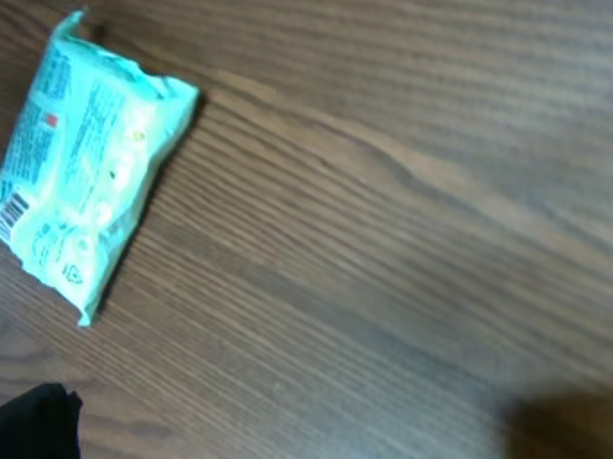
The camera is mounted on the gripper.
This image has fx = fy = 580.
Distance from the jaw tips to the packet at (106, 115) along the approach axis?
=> 167 mm
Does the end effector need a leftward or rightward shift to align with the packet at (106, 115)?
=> Left
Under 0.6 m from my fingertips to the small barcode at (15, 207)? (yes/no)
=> Yes
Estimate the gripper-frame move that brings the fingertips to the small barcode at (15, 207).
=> Left by 178 mm, down by 45 mm, forward by 177 mm
